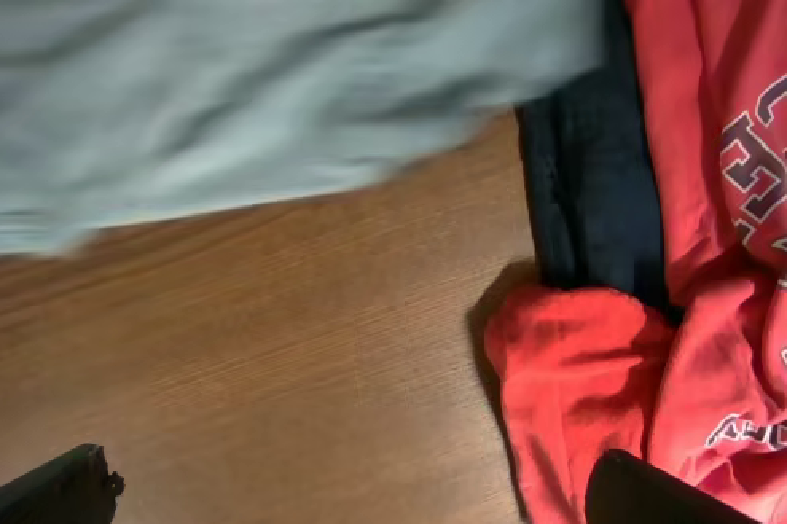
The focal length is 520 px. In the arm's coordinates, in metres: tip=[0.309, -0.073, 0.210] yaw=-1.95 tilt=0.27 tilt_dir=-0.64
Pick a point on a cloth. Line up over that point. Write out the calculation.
Cloth: pixel (724, 395)
Where the gripper would land: (324, 284)
Error right in the picture ~ 0.216 m
Error up in the picture ~ -0.054 m
Picture right, in the arm's axes = (cos(yaw), sin(yaw)) = (cos(-1.95), sin(-1.95)) = (-0.370, -0.929)
Picture up, in the arm's axes = (-sin(yaw), cos(yaw)) = (0.929, -0.370)
Move = error right * picture right + error up * picture up = 0.216 * (-0.370, -0.929) + (-0.054) * (0.929, -0.370) = (-0.130, -0.181) m
Goal = tip + move = (0.309, -0.073) + (-0.130, -0.181) = (0.179, -0.254) m
Length of the move = sqrt((-0.130)**2 + (-0.181)**2) = 0.223 m
Lined up before moving (within 0.02 m)? 0.223 >= 0.02, so no
